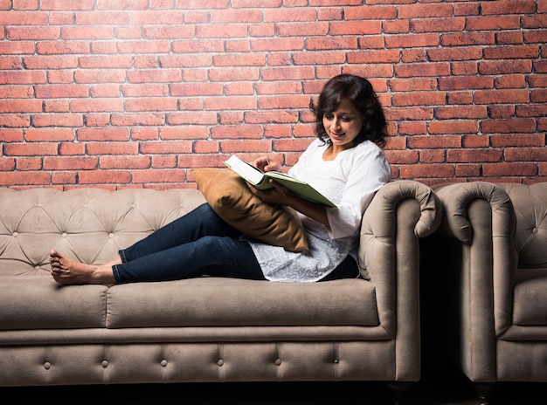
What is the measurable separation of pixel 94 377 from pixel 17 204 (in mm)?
1088

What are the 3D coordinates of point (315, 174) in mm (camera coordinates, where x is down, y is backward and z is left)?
(-113, -2100, -169)

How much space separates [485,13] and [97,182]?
2199 millimetres

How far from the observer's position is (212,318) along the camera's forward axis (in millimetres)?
1740

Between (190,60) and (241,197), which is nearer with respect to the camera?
(241,197)

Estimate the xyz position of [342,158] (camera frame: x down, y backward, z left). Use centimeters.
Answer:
(-17, -205, -27)

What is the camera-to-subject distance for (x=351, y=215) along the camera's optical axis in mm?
1868

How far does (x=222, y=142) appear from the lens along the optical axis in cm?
277

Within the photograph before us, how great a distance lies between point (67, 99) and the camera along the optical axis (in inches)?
108

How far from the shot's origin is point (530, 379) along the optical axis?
1.74 metres

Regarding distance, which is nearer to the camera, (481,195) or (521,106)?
(481,195)

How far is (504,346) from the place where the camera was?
1.74 metres

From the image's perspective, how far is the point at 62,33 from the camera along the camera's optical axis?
8.98ft

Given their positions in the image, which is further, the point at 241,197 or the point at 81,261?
the point at 81,261

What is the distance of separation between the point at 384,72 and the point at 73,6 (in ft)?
5.40

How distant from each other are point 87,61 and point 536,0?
233 centimetres

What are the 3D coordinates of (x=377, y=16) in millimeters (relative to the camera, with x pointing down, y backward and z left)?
(-968, -2736, -537)

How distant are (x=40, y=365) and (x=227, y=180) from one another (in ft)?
2.90

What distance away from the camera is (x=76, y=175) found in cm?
277

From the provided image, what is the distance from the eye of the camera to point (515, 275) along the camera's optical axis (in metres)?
1.77

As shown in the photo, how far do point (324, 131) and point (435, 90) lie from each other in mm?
809
